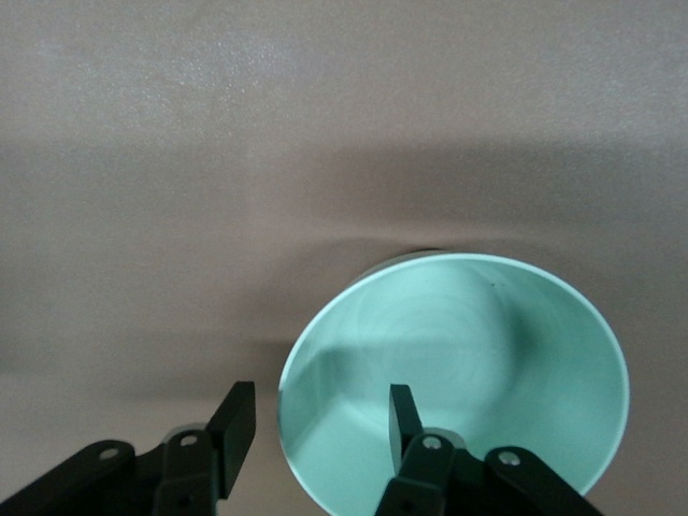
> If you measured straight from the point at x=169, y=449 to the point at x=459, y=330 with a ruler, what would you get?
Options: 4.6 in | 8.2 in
4.6 in
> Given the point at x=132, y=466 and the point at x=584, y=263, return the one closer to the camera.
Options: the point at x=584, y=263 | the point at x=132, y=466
the point at x=132, y=466
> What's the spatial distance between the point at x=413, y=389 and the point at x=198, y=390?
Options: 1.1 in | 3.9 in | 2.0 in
3.9 in
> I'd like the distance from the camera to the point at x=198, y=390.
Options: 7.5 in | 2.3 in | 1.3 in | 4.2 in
7.5 in
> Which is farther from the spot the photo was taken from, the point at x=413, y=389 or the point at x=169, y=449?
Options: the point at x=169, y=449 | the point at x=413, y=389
the point at x=413, y=389
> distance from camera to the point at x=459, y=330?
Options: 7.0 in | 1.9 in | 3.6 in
7.0 in
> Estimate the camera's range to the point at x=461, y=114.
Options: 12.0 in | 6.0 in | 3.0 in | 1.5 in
6.0 in
